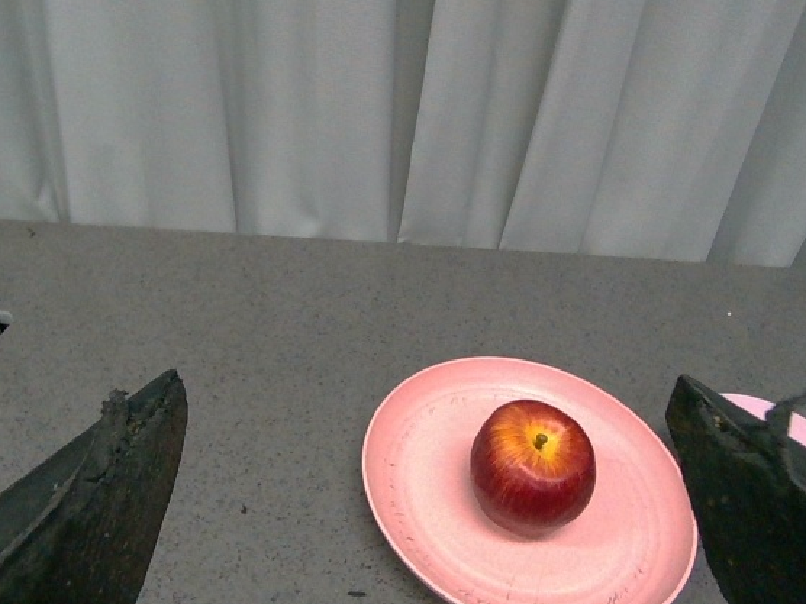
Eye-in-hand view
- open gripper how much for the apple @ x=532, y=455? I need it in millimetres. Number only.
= 76
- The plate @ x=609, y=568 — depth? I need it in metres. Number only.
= 0.365
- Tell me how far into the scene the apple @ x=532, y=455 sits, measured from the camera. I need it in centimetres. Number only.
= 34.9
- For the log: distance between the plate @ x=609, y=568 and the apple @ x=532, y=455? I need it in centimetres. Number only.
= 9.6
